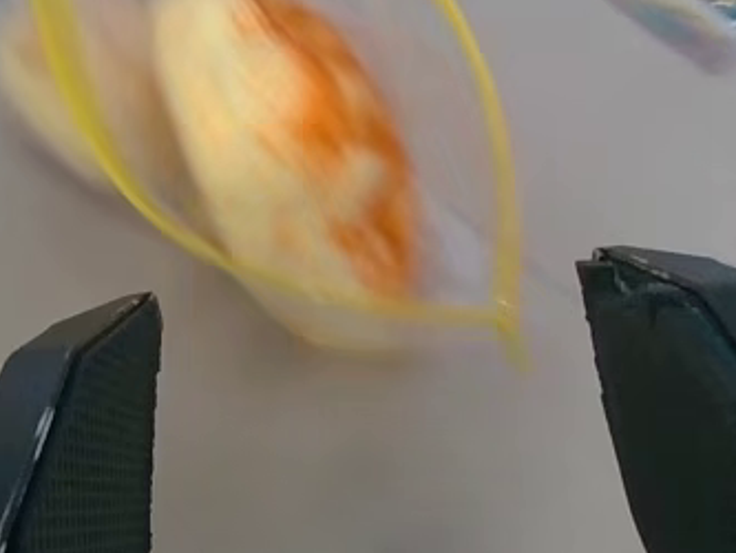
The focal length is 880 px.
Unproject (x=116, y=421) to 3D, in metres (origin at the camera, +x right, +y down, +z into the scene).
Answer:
(-0.024, 0.014, 0.083)

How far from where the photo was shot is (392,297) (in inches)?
7.57

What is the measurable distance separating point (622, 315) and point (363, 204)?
10.2cm

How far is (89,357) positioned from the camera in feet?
0.253

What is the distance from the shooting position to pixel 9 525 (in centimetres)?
6.0

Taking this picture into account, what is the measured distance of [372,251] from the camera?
0.622 feet

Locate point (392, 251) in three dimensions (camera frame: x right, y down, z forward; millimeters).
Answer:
(5, -6, 193)

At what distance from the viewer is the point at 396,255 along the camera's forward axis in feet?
0.632

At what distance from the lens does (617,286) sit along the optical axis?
0.307 feet

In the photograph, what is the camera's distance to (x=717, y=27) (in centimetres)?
37.8

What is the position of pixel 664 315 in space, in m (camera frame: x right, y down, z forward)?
(0.026, 0.003, 0.080)

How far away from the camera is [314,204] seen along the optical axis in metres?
0.185

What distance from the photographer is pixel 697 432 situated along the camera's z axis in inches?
2.95

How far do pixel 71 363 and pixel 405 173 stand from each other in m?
0.132
